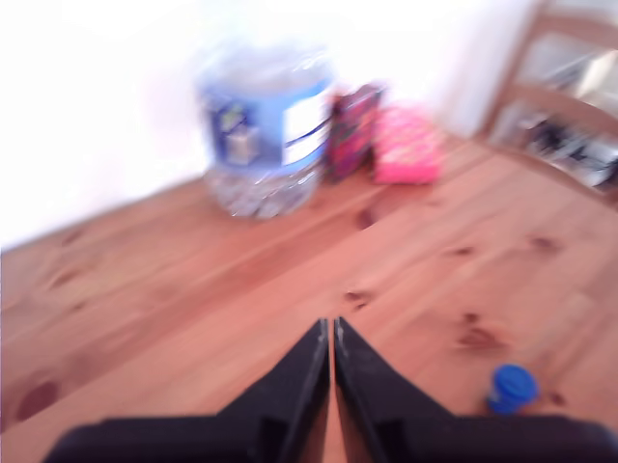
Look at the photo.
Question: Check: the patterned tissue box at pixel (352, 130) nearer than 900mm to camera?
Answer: yes

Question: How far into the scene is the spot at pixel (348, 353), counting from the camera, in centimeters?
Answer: 10.2cm

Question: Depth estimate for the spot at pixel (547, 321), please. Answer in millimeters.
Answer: 476mm

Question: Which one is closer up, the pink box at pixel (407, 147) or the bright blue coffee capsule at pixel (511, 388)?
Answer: the bright blue coffee capsule

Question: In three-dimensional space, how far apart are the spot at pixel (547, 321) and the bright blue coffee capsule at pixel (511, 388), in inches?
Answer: 5.7in

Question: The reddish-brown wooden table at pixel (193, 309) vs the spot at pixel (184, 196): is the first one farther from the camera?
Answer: no

